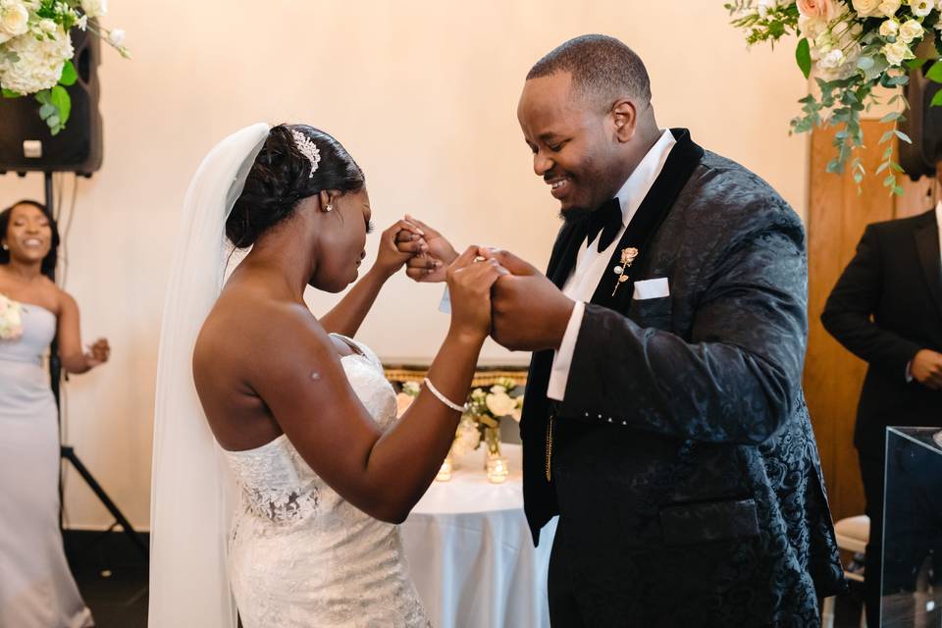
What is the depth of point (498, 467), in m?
3.506
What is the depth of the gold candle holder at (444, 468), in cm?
353.9
